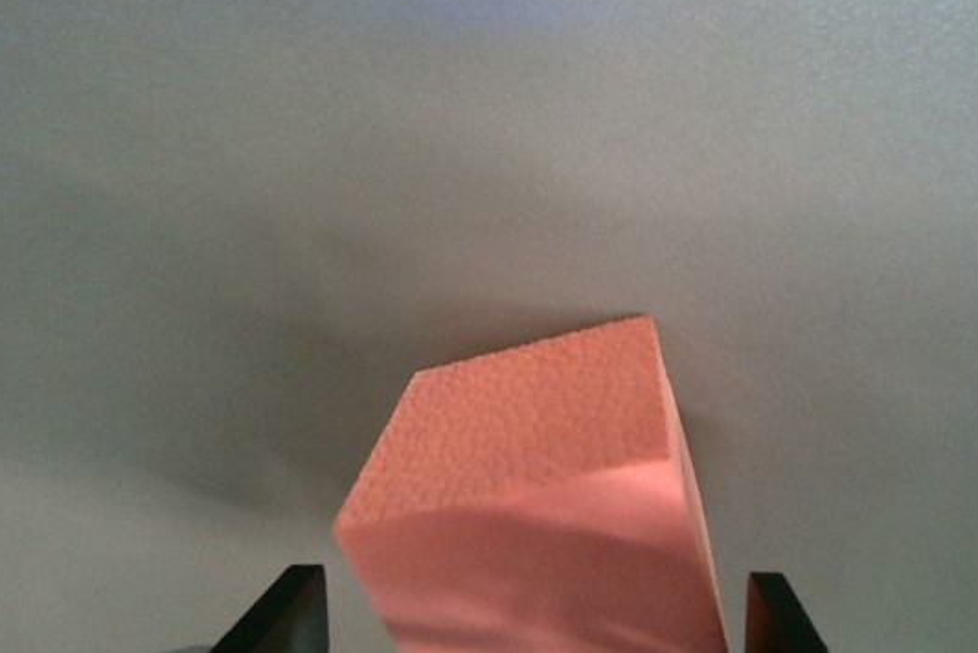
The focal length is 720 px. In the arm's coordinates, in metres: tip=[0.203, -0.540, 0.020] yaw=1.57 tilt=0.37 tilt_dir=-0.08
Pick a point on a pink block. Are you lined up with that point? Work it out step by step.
Pink block: at (523, 532)
Where the gripper would land: (538, 606)
Gap right in the picture ≈ 0.003 m
Gap up in the picture ≈ 0.047 m
Picture right, in the arm's axes = (cos(yaw), sin(yaw)) = (cos(1.57), sin(1.57)) = (0.001, 1.000)
Picture up, in the arm's axes = (-sin(yaw), cos(yaw)) = (-1.000, 0.001)
Move = gap right · picture right + gap up · picture up = 0.003 · (0.001, 1.000) + 0.047 · (-1.000, 0.001) = (-0.047, 0.003) m
Target = tip + move = (0.203, -0.540) + (-0.047, 0.003) = (0.156, -0.537) m
Length of the move = √((-0.047)² + 0.003²) = 0.047 m
Lined up (within 0.02 m)? 0.047 ≥ 0.02, so no
